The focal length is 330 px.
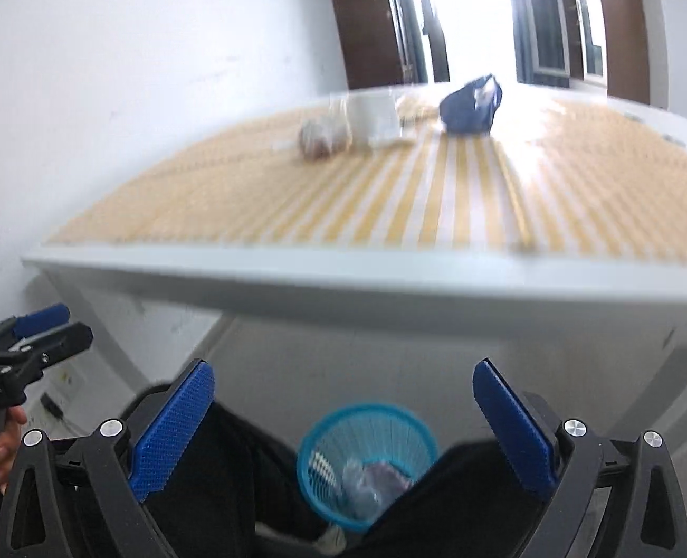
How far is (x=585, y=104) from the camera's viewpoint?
59.4cm

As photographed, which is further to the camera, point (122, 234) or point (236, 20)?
point (236, 20)

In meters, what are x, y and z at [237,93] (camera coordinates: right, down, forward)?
(-0.455, -0.791, 1.170)

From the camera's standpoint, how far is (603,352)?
2.695 feet

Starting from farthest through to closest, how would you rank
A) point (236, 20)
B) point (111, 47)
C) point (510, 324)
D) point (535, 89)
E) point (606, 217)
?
point (236, 20) > point (535, 89) > point (111, 47) > point (606, 217) > point (510, 324)

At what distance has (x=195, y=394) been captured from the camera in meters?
0.095

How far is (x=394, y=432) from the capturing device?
2.177 feet

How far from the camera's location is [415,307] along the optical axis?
175 millimetres

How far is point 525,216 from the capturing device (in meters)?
0.201

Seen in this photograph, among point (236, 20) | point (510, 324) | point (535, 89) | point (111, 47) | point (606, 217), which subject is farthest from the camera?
point (236, 20)

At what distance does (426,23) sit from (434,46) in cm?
28.2

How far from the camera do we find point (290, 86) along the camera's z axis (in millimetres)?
1543

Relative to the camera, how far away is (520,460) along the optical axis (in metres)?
0.072

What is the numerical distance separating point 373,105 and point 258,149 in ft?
0.820

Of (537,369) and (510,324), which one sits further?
(537,369)

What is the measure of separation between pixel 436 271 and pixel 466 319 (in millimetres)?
32

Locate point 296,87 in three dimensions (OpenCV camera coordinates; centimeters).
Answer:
(-26.7, -109.2, 161.1)

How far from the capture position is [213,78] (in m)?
1.027

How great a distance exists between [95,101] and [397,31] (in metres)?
2.229

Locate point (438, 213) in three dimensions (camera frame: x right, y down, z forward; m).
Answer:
(0.068, -0.047, 0.223)

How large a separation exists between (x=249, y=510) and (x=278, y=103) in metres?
1.675

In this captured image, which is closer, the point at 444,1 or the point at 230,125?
the point at 230,125

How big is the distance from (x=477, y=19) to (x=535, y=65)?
803mm
